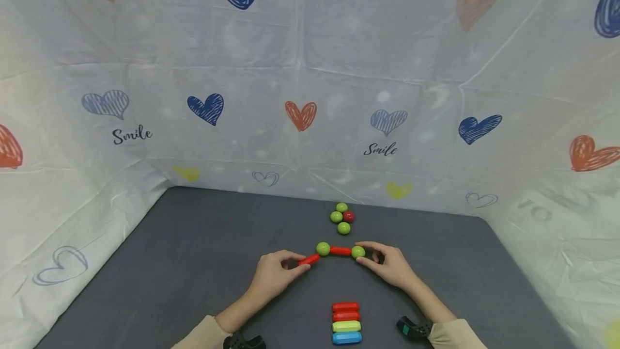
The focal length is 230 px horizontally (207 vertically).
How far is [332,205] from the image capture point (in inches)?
27.89

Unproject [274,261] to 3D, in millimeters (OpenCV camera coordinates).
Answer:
(-77, 195, 463)

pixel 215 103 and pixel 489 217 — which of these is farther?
pixel 489 217

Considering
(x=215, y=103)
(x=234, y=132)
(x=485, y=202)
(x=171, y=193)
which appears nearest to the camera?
(x=215, y=103)

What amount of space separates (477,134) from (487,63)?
0.167 metres

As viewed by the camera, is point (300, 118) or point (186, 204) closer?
point (300, 118)

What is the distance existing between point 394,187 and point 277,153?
35.5 cm

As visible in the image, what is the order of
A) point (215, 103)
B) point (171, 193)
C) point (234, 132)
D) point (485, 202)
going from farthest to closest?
point (171, 193) > point (485, 202) > point (234, 132) > point (215, 103)

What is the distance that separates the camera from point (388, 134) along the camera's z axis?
1.817ft

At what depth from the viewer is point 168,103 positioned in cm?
51.4

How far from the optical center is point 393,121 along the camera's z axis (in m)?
0.526

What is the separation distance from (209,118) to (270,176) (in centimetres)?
23.8

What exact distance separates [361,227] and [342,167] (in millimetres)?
192

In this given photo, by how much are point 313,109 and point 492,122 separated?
1.307ft

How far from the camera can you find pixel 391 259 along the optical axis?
50.2cm

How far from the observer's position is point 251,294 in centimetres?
41.2

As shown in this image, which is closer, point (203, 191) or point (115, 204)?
point (115, 204)

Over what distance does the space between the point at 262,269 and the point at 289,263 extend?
0.074 metres

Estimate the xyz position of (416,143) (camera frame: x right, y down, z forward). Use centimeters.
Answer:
(25.8, -8.4, 57.0)

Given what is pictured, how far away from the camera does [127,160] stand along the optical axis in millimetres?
583

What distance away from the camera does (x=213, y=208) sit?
68.3 cm

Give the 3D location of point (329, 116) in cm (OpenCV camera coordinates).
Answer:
(3.8, -14.7, 52.7)

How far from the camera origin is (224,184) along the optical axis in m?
0.709
